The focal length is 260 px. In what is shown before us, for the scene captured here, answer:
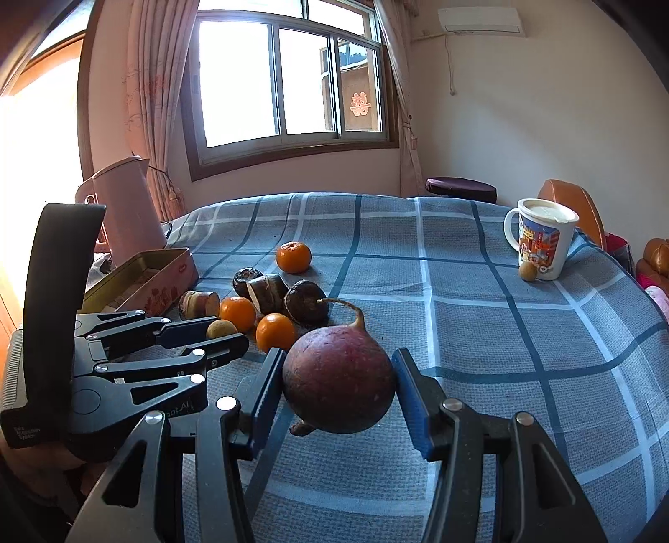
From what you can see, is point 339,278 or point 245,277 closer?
point 245,277

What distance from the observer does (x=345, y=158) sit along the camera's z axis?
172.0cm

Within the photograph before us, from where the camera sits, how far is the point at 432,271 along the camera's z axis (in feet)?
1.04

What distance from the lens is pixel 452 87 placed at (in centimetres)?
168.0

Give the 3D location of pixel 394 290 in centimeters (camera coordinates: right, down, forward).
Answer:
(6.5, 0.3, 28.6)

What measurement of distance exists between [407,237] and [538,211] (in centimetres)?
21.7

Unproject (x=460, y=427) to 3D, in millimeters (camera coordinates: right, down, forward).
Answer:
(37, 41, 61)

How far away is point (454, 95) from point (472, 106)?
0.673 ft

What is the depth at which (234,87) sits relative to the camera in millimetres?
1048

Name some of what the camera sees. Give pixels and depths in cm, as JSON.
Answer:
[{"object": "pink kettle", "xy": [125, 208], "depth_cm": 35.7}, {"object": "round purple radish", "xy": [339, 378], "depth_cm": 9.2}, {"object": "brown fruit", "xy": [219, 328], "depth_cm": 17.2}]

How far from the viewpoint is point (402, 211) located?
16.12 inches

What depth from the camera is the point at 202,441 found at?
55 millimetres

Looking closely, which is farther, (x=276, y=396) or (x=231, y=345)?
(x=231, y=345)

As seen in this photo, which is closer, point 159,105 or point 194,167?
point 159,105

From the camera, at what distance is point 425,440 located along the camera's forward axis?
6.5 centimetres

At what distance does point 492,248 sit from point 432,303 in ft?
0.64

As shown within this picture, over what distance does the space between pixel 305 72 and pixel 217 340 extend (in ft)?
6.34

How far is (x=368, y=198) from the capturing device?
43.9cm
